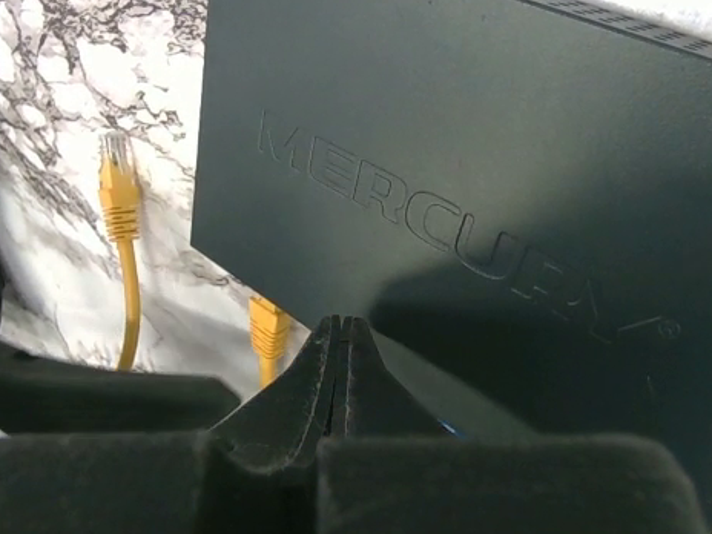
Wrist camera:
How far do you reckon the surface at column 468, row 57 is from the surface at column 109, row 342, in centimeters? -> ~26.1 cm
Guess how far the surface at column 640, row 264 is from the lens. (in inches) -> ~4.2 in
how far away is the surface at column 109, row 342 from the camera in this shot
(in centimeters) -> ~31.3 cm
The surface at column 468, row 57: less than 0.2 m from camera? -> Yes
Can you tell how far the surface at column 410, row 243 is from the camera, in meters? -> ~0.139 m
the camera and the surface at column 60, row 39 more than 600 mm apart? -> No
